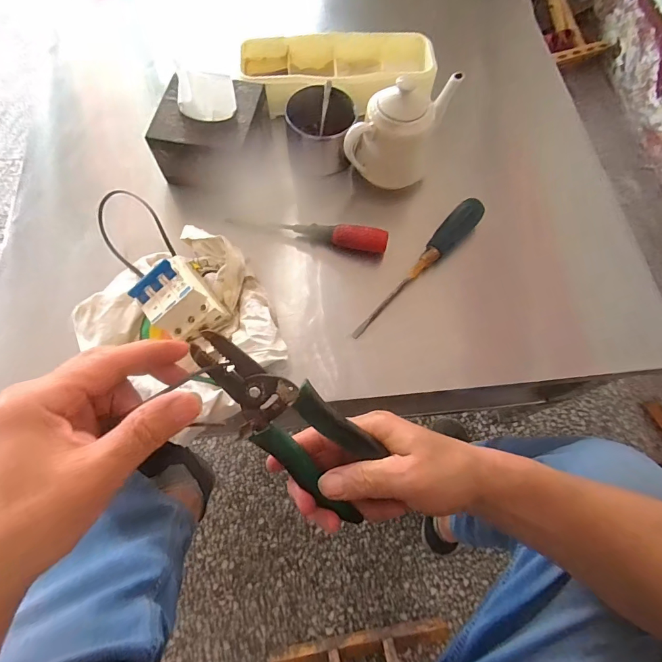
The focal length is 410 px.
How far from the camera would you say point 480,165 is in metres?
1.37

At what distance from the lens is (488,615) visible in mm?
400

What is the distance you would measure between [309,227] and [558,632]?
0.48m

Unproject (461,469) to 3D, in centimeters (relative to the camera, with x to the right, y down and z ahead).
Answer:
(8.7, 9.2, 27.2)

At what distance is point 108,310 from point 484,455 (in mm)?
388

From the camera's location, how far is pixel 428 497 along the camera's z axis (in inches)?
10.38

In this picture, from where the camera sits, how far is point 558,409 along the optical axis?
2.948 ft

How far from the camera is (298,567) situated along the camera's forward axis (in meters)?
0.79

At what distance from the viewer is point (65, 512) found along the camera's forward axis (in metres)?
0.18

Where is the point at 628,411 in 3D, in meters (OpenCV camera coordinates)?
(0.640, 0.172, 0.876)

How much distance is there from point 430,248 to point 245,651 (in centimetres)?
76.7

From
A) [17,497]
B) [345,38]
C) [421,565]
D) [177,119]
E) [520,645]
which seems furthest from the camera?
[421,565]

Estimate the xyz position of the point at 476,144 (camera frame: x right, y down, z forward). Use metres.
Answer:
(0.482, -0.617, 1.351)

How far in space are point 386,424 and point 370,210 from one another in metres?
0.39

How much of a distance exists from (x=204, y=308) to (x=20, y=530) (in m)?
0.26

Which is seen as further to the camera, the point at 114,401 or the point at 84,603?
the point at 84,603

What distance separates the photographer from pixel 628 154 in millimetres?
1230

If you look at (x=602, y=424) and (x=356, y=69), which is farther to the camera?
(x=602, y=424)

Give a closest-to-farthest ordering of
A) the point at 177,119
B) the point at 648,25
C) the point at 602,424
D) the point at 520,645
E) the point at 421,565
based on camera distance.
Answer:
the point at 520,645
the point at 177,119
the point at 421,565
the point at 602,424
the point at 648,25

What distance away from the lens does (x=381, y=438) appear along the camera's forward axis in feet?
0.92

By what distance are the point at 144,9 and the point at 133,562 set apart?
2.14m

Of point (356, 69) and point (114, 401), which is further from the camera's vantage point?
point (356, 69)

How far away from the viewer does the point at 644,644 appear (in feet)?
1.09
